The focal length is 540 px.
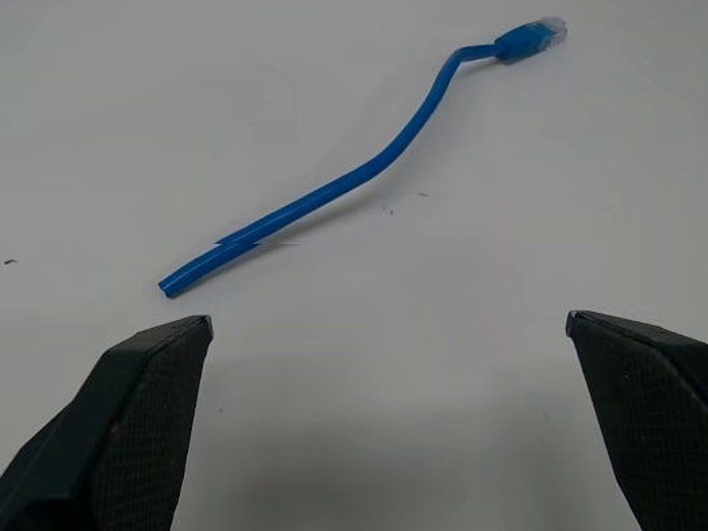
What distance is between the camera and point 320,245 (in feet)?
0.540

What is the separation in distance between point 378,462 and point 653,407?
0.210 feet

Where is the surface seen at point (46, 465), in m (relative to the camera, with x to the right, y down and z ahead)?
(-0.034, 0.022, 0.057)

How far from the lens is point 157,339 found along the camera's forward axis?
3.26 inches

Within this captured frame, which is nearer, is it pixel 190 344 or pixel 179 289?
pixel 190 344

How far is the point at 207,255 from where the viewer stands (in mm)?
150

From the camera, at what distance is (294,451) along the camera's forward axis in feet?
0.383

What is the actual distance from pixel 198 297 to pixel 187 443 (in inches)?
2.60

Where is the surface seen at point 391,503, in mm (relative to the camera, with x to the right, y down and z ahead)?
(8, 53, 117)

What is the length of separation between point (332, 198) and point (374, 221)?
1.8 centimetres

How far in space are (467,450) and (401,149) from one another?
9.7 centimetres

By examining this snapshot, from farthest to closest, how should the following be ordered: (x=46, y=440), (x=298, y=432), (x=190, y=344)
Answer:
1. (x=298, y=432)
2. (x=190, y=344)
3. (x=46, y=440)

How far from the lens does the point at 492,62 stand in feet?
0.757

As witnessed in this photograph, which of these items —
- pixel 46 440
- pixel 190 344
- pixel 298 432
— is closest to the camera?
pixel 46 440

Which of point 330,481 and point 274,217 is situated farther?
point 274,217

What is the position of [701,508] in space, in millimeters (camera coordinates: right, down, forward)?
(43, 30, 66)

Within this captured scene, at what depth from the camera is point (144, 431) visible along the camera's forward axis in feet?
0.225

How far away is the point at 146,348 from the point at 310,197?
0.091 metres

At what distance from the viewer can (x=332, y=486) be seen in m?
0.115

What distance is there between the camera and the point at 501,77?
0.226 m

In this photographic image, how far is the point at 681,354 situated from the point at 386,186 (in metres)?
0.120

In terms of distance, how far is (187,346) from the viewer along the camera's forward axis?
0.291ft

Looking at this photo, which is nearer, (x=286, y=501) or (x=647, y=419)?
(x=647, y=419)
